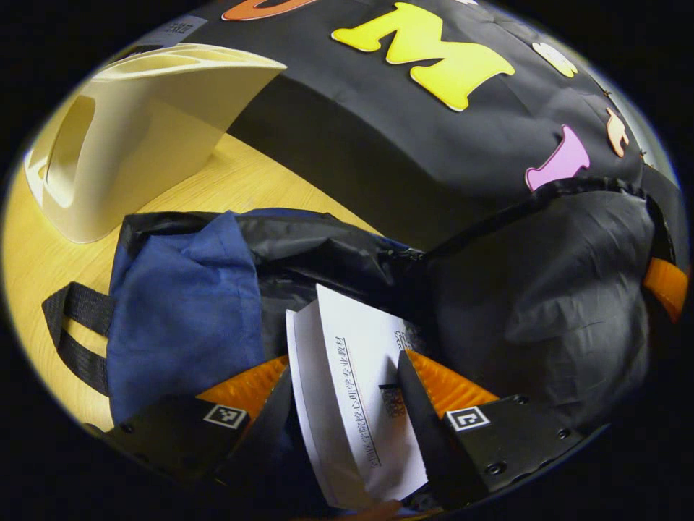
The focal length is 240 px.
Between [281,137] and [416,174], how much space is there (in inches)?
10.78

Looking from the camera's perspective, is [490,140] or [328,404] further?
[490,140]

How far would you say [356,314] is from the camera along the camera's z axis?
14.4cm

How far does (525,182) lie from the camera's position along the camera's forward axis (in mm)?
359

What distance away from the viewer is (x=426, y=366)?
11.2 cm

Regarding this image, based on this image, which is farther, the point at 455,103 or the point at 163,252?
the point at 455,103

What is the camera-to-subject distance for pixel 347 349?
0.12m

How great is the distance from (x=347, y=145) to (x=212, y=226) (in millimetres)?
334

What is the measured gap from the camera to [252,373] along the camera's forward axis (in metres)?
0.10

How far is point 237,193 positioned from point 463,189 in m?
0.41

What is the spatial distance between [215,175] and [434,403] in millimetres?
337

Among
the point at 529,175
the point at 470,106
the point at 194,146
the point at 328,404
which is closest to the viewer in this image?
the point at 328,404

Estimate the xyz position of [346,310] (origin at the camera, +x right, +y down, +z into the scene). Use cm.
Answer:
(0.0, 3.6, 13.9)

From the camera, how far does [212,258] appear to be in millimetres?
128

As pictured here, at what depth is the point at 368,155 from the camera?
1.265 ft

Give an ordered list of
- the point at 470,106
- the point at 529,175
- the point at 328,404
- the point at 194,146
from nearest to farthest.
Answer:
the point at 328,404 < the point at 194,146 < the point at 470,106 < the point at 529,175

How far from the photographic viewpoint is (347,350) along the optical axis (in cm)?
11.7

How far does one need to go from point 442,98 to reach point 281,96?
305 mm

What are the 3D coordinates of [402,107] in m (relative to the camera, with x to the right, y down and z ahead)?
(0.099, -0.324, 0.326)

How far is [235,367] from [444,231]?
19.15 inches

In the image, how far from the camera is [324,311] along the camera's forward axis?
12.5cm

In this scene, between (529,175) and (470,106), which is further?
(529,175)

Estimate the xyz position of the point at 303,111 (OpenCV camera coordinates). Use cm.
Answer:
(-8.3, -31.0, 33.2)
